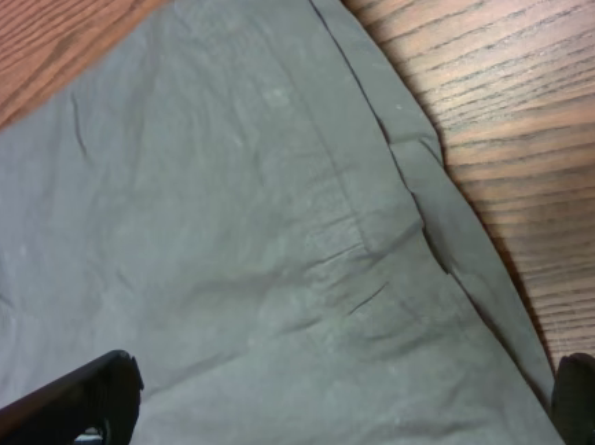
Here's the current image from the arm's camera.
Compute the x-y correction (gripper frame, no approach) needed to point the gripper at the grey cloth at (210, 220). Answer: 83 millimetres to the left and 45 millimetres down
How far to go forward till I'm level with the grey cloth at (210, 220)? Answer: 170 millimetres
